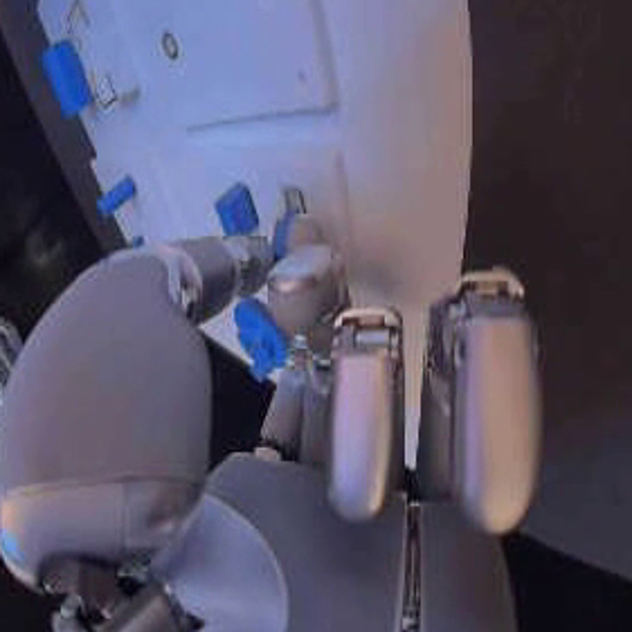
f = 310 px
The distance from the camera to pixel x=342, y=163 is 12.2 centimetres.
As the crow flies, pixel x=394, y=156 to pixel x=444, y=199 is 2.3 centimetres.
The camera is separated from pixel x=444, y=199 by 10.9 centimetres.
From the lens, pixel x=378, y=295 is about 15.6 centimetres away.
